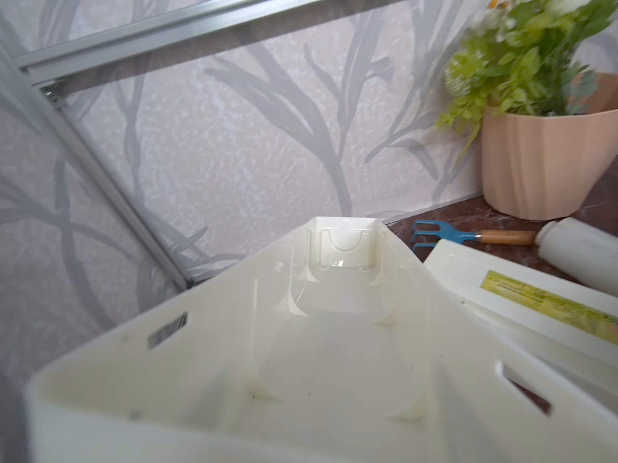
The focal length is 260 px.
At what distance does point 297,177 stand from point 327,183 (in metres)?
0.061

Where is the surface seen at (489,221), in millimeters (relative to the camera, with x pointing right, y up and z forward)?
(345, 18, 472)

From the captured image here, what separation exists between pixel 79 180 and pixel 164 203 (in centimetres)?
12.0

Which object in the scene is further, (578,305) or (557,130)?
(557,130)

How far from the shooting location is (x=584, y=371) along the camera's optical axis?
209mm

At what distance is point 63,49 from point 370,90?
0.437 metres

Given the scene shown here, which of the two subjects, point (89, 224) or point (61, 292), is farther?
point (89, 224)

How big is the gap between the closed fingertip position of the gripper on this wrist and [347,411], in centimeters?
2.3

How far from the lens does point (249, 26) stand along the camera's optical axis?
15.18 inches

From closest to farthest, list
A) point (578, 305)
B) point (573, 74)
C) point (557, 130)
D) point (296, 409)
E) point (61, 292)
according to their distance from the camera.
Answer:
point (296, 409) → point (578, 305) → point (557, 130) → point (61, 292) → point (573, 74)

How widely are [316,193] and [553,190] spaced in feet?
1.323

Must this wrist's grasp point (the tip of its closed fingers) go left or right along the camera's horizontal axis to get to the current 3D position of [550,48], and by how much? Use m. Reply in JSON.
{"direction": "right", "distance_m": 0.287}

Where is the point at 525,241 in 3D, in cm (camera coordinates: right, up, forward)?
(35.4, -1.5, 40.2)

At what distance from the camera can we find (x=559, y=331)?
23.0 centimetres

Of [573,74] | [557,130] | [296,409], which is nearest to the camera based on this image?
[296,409]

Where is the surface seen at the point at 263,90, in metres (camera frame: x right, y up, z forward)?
(-0.073, 0.217, 0.431)

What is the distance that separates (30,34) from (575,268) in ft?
2.536

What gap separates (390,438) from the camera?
8.8 cm

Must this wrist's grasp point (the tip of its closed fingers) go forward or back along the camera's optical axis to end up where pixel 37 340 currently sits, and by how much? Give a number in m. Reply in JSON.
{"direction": "forward", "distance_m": 0.237}

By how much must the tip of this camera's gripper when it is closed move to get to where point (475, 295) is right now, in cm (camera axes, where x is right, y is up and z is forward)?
(18.0, -1.7, 18.3)

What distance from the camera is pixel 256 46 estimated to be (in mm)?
399

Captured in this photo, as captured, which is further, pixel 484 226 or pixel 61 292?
pixel 484 226

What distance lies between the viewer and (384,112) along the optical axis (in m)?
0.468

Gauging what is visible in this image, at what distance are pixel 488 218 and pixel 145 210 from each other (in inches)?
25.87

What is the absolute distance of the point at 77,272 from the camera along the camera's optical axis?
399 mm

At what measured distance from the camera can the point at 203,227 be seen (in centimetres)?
55.3

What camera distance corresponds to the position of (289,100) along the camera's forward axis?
0.443 metres
